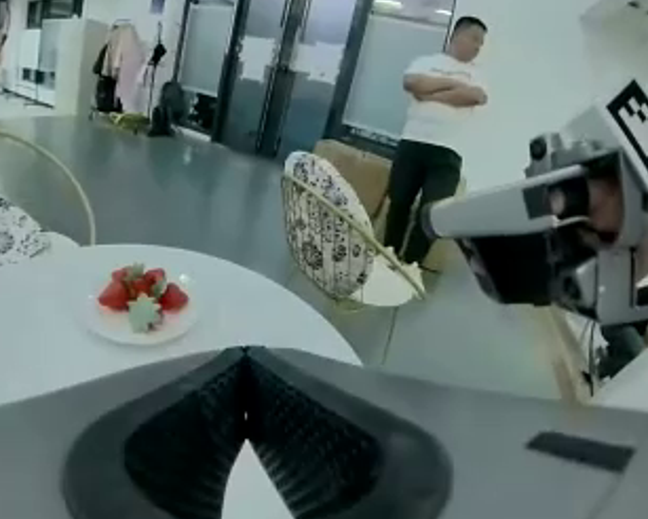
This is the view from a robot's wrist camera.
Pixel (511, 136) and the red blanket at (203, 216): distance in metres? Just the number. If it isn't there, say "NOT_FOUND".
NOT_FOUND

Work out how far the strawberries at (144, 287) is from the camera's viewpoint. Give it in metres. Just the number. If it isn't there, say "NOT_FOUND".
0.34

